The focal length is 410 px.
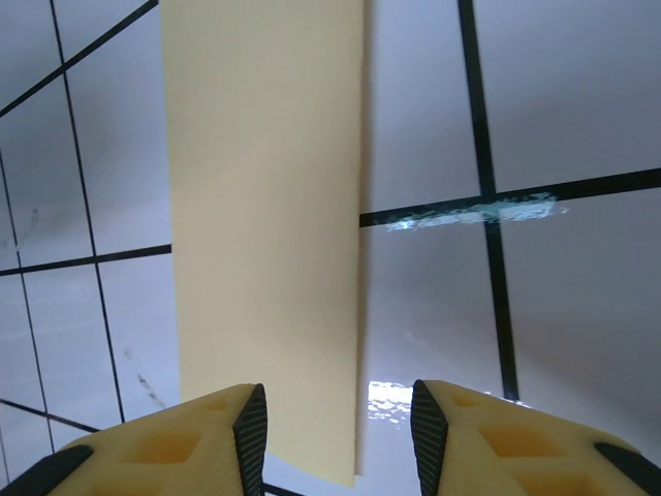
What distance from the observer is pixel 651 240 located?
0.086m

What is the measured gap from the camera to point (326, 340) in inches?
5.37

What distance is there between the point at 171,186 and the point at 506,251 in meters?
0.134

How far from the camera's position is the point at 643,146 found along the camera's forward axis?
85mm

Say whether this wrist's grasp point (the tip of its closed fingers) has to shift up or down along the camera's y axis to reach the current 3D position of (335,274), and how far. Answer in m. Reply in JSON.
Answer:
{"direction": "up", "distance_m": 0.027}

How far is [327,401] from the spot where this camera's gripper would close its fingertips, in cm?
4.9

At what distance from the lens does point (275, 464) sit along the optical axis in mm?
158

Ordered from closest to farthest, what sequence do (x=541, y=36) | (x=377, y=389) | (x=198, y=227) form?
(x=541, y=36), (x=377, y=389), (x=198, y=227)

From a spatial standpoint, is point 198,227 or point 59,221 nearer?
point 198,227

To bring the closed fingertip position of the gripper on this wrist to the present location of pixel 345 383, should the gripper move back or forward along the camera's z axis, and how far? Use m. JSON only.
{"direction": "forward", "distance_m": 0.042}

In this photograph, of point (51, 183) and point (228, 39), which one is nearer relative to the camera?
point (228, 39)

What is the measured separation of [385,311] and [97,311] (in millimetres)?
173

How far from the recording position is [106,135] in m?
0.194

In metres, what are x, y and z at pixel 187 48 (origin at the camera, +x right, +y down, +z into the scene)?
(-0.055, -0.079, 0.156)

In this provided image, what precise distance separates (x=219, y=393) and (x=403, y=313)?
58 millimetres

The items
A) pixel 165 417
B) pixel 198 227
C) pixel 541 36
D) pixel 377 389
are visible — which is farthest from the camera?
pixel 198 227

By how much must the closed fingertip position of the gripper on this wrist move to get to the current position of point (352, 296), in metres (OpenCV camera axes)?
(0.005, -0.021, 0.036)

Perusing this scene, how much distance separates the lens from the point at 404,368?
122mm

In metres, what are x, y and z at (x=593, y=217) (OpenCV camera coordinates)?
(0.060, -0.008, 0.091)

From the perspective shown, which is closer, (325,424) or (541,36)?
(541,36)

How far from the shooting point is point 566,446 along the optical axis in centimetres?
6.1

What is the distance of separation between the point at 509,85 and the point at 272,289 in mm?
97

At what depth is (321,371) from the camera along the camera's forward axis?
0.458 ft

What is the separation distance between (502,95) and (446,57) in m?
0.018

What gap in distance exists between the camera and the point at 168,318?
0.184 m

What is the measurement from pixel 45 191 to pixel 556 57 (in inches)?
10.25

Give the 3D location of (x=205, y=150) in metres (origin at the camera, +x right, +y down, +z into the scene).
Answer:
(-0.049, -0.040, 0.158)
